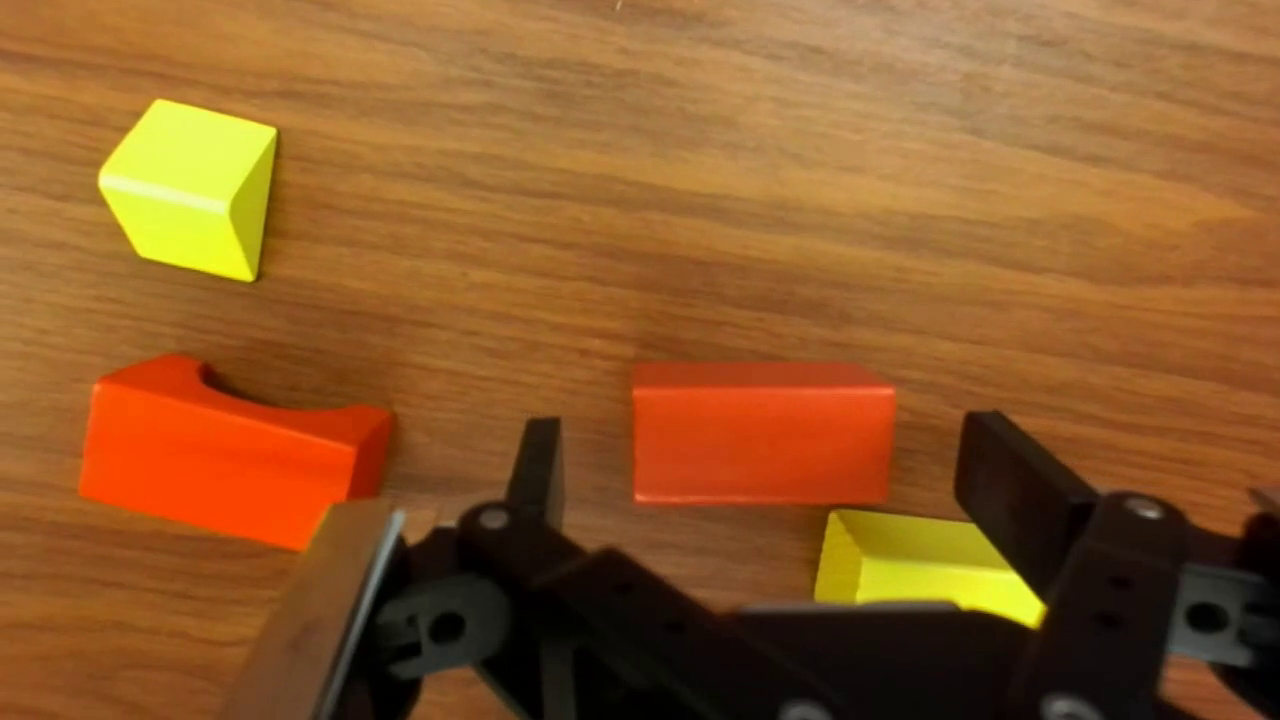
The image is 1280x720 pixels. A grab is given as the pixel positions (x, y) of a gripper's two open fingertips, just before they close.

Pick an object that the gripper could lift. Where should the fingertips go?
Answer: [[95, 168], [310, 218]]

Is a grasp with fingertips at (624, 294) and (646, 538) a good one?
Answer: Yes

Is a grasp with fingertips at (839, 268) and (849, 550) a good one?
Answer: No

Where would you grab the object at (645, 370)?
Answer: [[745, 508], [748, 323]]

